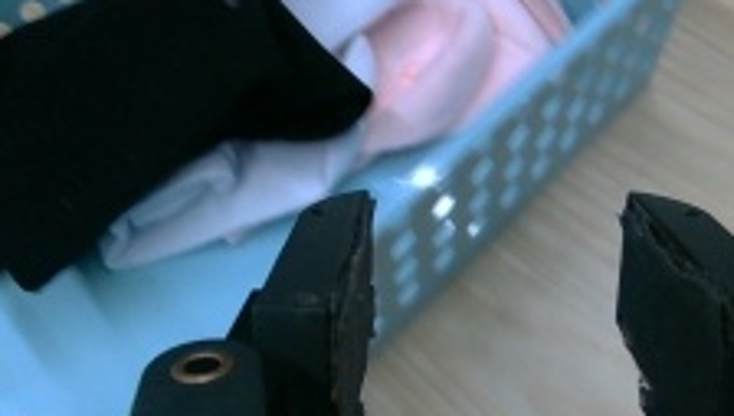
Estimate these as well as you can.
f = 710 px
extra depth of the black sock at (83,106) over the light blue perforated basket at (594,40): 3 in.
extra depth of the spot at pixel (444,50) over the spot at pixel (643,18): 2 in.
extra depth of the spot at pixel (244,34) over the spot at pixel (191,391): 6 in.
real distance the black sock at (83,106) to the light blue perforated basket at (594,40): 7 in.
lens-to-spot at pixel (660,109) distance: 10 in.
